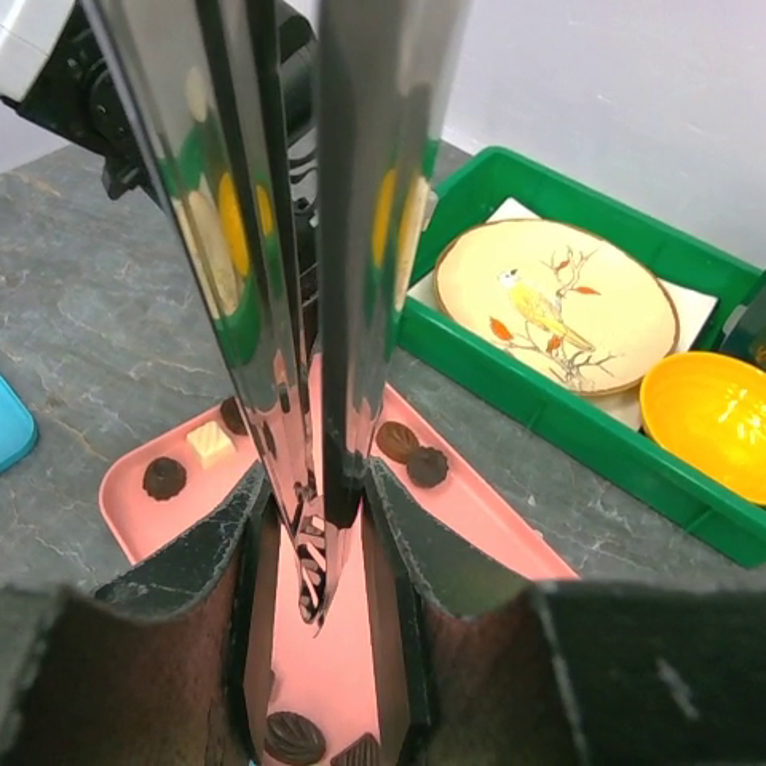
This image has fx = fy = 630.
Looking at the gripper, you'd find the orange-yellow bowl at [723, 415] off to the right in this shot.
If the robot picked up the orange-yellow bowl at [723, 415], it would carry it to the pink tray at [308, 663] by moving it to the left in the frame.
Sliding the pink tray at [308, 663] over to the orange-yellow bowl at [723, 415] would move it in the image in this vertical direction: up.
